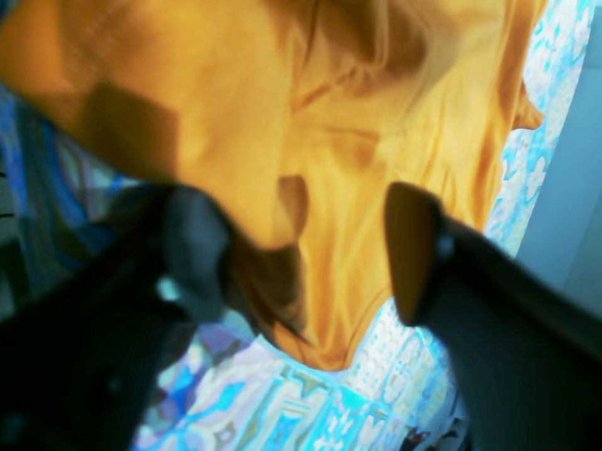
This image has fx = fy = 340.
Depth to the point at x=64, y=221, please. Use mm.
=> 89
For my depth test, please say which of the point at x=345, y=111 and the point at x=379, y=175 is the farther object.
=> point at x=379, y=175
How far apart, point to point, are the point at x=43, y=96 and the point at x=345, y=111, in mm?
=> 96
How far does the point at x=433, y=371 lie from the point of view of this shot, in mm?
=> 482
